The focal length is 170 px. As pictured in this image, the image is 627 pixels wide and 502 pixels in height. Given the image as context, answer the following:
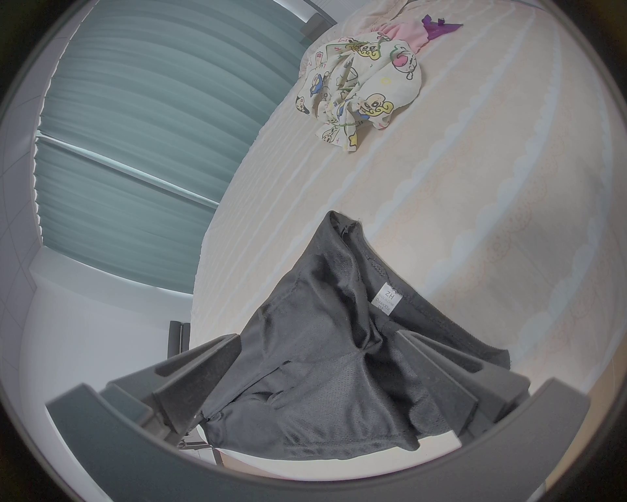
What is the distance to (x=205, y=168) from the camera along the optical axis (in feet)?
4.084

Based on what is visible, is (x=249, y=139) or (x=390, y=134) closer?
(x=390, y=134)

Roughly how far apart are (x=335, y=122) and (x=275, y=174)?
210mm

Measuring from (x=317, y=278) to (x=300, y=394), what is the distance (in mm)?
113

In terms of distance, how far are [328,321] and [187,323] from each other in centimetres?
258.8

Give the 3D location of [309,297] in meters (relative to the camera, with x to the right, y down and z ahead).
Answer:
(-0.004, 0.047, 0.170)

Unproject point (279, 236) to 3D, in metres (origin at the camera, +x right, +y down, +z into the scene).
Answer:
(-0.061, -0.027, 0.299)

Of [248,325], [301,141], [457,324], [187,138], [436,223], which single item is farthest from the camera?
[187,138]

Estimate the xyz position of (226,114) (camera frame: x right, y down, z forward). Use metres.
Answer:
(-0.685, -1.083, 1.018)

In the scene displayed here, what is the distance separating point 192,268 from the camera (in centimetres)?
188.9

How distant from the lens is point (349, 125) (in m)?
0.184

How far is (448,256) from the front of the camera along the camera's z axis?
10.6cm

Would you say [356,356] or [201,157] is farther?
[201,157]

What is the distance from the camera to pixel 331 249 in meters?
0.170

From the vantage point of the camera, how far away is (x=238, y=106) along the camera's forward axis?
101.2 cm

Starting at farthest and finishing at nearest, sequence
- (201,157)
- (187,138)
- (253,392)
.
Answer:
(201,157) > (187,138) > (253,392)

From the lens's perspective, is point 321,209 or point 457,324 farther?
point 321,209

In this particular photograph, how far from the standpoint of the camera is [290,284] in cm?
20.4

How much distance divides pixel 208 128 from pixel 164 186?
2.165 ft

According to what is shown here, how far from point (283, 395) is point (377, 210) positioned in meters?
0.219

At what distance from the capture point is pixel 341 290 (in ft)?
0.492

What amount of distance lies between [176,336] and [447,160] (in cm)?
264.4

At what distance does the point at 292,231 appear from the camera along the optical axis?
27.1cm
